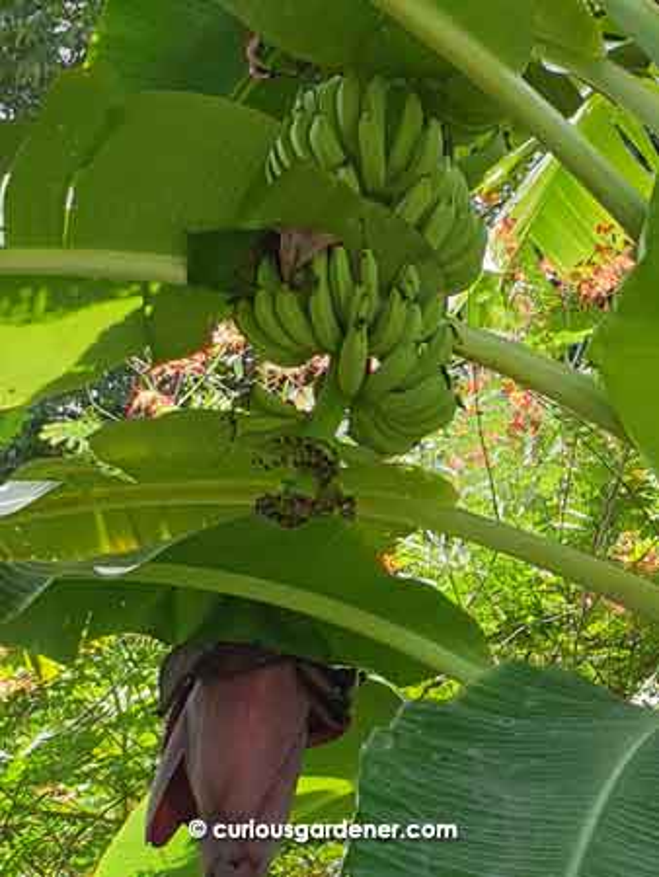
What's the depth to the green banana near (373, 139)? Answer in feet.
7.8ft, roughly.

